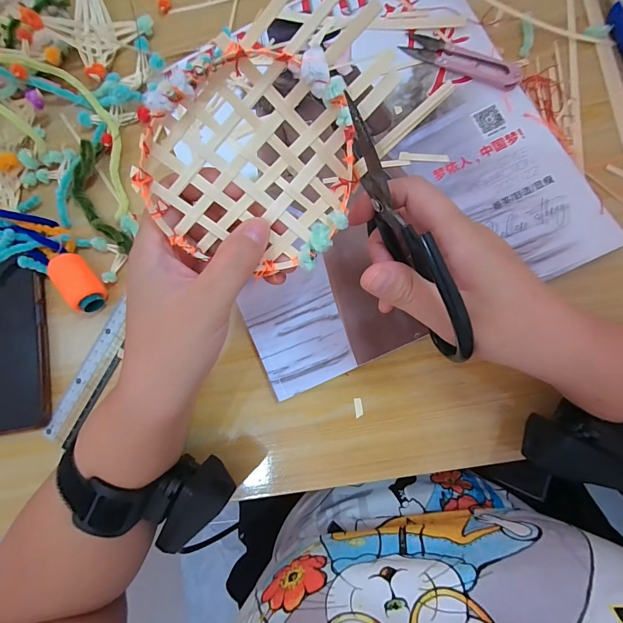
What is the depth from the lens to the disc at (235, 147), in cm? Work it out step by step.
Edge pixels: (255, 40), (255, 274)
True size across the line of sight ~ 11.7 cm
Size in the image = 274 - 40 = 234 px
Focal length ~ 340 px
Distance = focal length * true size / size in the image = 340 * 11.7 / 234 = 17.0 cm
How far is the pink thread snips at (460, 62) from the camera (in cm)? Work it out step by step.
Edge pixels: (409, 39), (521, 78)
True size across the line of sight ~ 9.9 cm
Size in the image = sqrt((521 - 409)**2 + (78 - 39)**2) = 119 px
Distance = focal length * true size / size in the image = 340 * 9.9 / 119 = 28.3 cm
